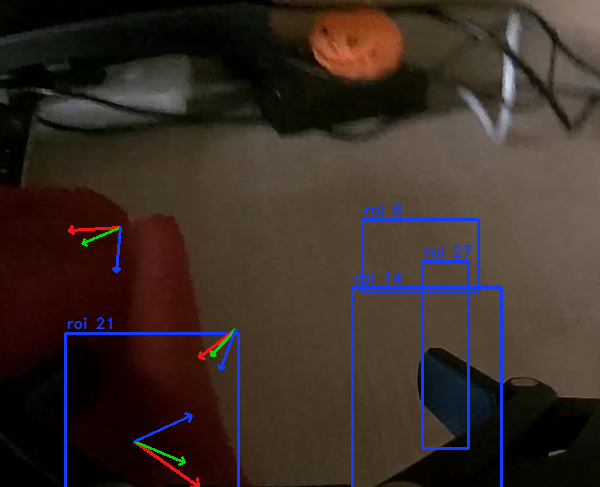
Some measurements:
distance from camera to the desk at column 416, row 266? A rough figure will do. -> About 21 centimeters.
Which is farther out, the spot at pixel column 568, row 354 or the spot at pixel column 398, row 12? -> The spot at pixel column 398, row 12.
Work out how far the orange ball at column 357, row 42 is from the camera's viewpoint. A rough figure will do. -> About 28 centimeters.
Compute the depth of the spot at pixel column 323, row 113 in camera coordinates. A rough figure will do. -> About 30 centimeters.
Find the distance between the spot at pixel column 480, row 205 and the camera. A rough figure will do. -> About 25 centimeters.
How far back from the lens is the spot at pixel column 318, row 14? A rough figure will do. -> About 28 centimeters.
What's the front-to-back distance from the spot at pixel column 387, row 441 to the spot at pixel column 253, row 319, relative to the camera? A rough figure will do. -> About 4 centimeters.
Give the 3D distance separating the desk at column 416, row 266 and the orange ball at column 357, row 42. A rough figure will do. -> About 15 centimeters.
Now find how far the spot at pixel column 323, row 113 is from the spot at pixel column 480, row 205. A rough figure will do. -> About 11 centimeters.
